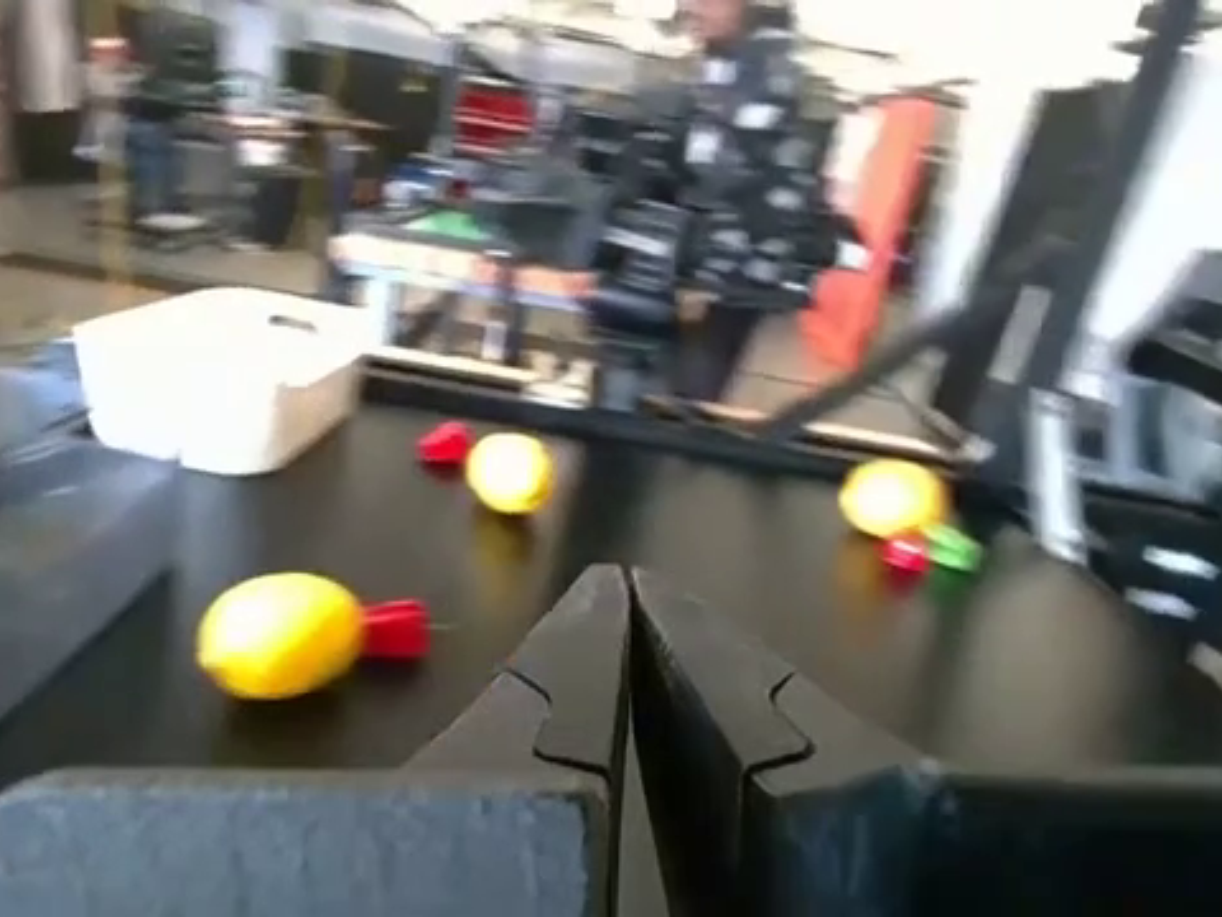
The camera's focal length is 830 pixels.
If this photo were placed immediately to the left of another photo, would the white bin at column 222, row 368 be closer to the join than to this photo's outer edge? no
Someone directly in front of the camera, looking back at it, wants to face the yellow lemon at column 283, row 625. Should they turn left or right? right
